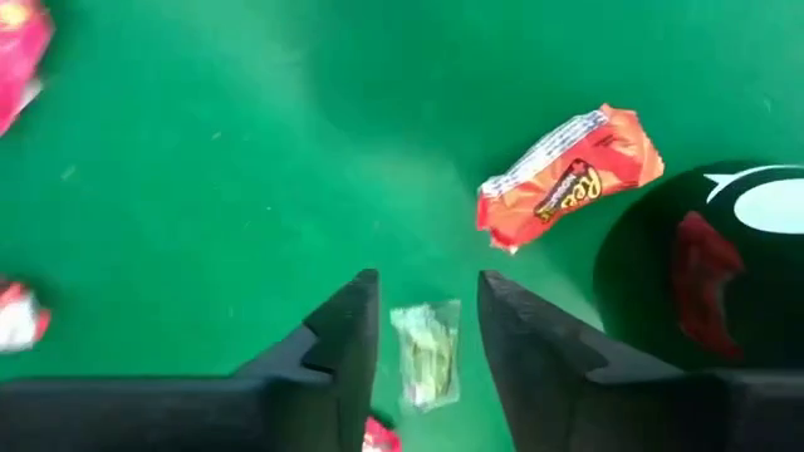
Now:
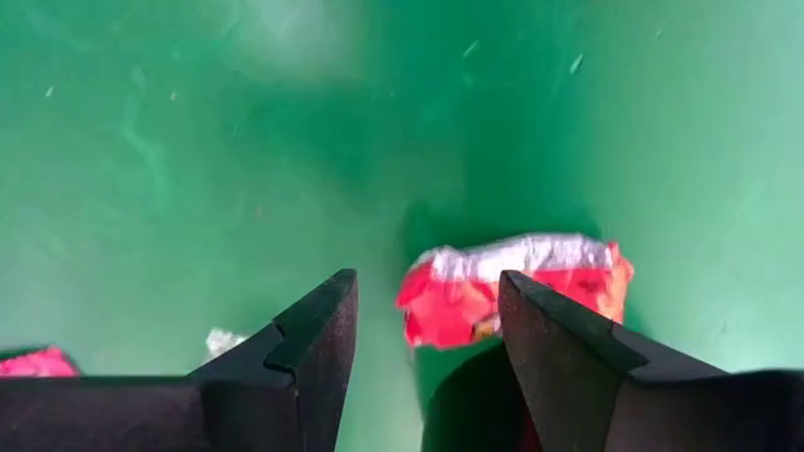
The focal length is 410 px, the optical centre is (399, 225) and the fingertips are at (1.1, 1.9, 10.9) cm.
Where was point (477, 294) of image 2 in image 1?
[525, 193]
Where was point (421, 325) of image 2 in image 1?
[503, 233]
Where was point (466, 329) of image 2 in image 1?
[534, 219]
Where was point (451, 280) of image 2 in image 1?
[502, 193]
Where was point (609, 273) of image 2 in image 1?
[609, 124]
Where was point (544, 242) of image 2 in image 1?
[555, 134]
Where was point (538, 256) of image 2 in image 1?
[555, 145]
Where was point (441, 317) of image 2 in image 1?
[511, 219]
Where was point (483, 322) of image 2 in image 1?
[544, 205]
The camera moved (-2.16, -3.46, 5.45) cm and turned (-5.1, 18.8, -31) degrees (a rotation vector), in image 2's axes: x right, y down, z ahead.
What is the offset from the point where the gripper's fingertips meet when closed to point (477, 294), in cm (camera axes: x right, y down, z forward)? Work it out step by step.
Match in image 1: (525, 193)
Lens distortion: small
Without the rotation = (525, 193) rotated by (5.1, -18.8, 31) degrees = (401, 192)
Shift in y = 192 - 294 = -102 px
Pixels from centre = 192 - 225 = -33 px
Depth = (focal length * move down - pixels from centre * move ahead) / shift = (410 * (-3.46) - (-33) * 5.45) / (-102) = (-1418.6 - (-179.85)) / (-102) = -1238.75 / (-102) = 12.1 cm
Right of the camera = (x - centre x) * depth / focal length = (477 - 399) * 12.1 / 410 = 2.3 cm
Down from the camera = (y - centre y) * depth / focal length = (294 - 225) * 12.1 / 410 = 2.0 cm
From the fingertips = (right, down, depth) - fingertips = (2.3, 2.0, 12.1) - (1.1, 1.9, 10.9) = (1.2, 0.1, 1.2) cm
Between the fingers? maybe
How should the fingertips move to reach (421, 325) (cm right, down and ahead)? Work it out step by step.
Match in image 1: (503, 233)
Lens distortion: small
Without the rotation = (503, 233) rotated by (5.1, -18.8, 31) degrees = (364, 214)
Shift in y = 214 - 325 = -111 px
Pixels from centre = 214 - 225 = -11 px
Depth = (focal length * move down - pixels from centre * move ahead) / shift = (410 * (-3.46) - (-11) * 5.45) / (-111) = (-1418.6 - (-59.95)) / (-111) = -1358.65 / (-111) = 12.2 cm
Right of the camera = (x - centre x) * depth / focal length = (421 - 399) * 12.2 / 410 = 0.7 cm
Down from the camera = (y - centre y) * depth / focal length = (325 - 225) * 12.2 / 410 = 3.0 cm
From the fingertips = (right, down, depth) - fingertips = (0.7, 3.0, 12.2) - (1.1, 1.9, 10.9) = (-0.4, 1.1, 1.3) cm
Between the fingers? maybe
